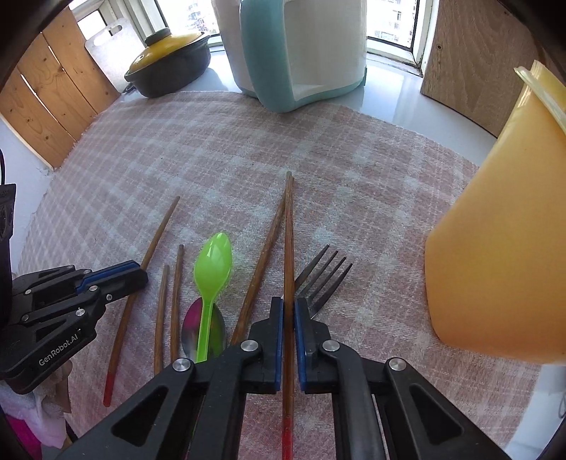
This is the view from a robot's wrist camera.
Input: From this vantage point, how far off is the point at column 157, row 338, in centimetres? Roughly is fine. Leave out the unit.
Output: 13
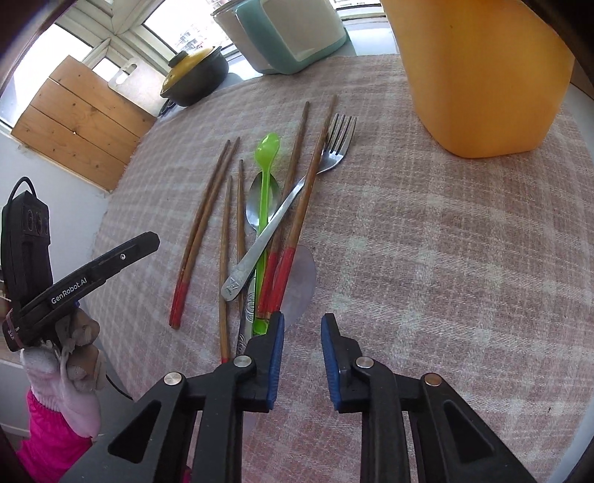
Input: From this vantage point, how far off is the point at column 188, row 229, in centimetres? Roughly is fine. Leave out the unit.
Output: 23
